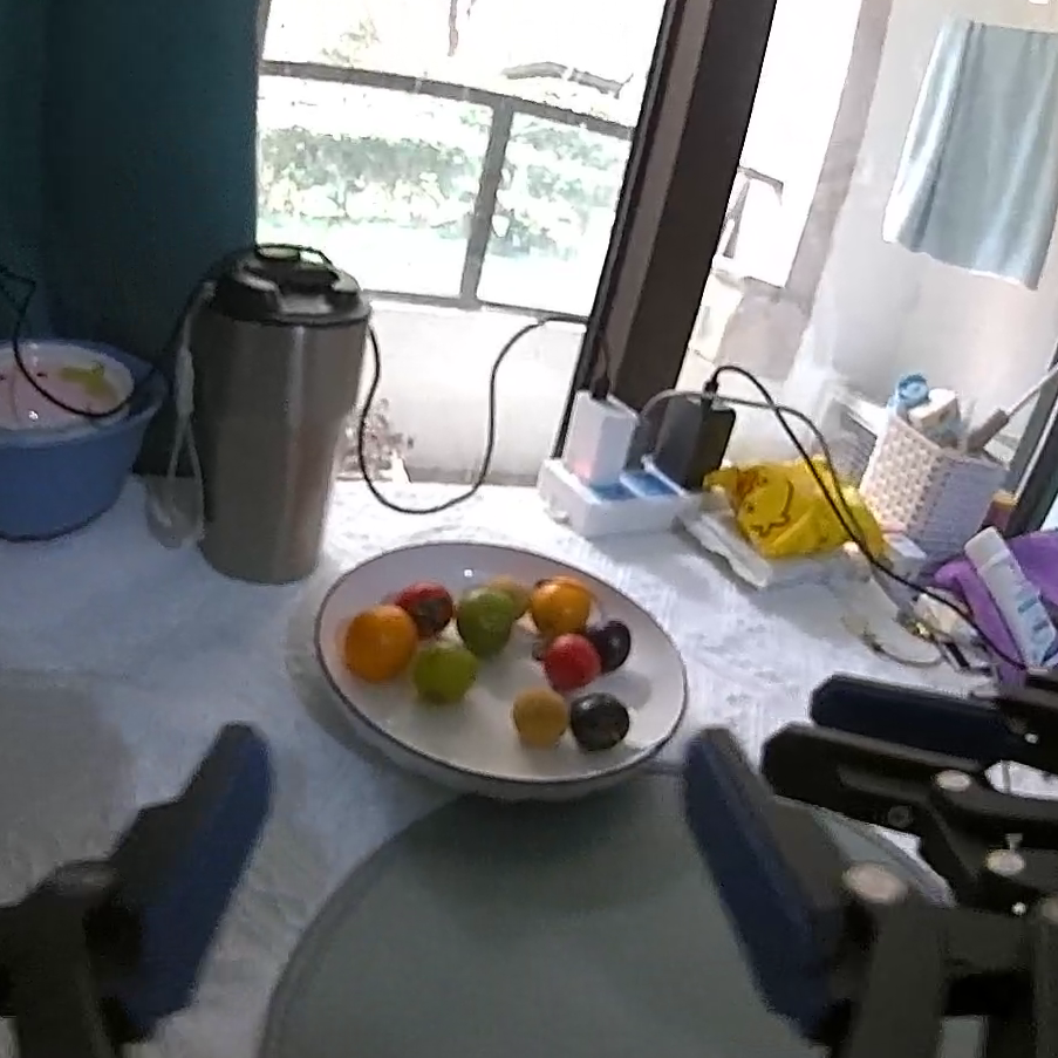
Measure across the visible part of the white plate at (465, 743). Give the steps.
Actual span ≈ 17.4 cm
Opposite edges: (315, 635), (684, 709)
Apparent span = √((684 - 315)² + (709 - 635)²) = 376 px
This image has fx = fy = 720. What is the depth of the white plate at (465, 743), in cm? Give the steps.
Depth = focal length · actual span / apparent span = 720 · 17.4 / 376 = 33.3 cm
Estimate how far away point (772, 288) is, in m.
2.021
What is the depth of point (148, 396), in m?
0.374
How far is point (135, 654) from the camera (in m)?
0.315
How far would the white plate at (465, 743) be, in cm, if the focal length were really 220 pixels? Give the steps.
Depth = focal length · actual span / apparent span = 220 · 17.4 / 376 = 10.2 cm
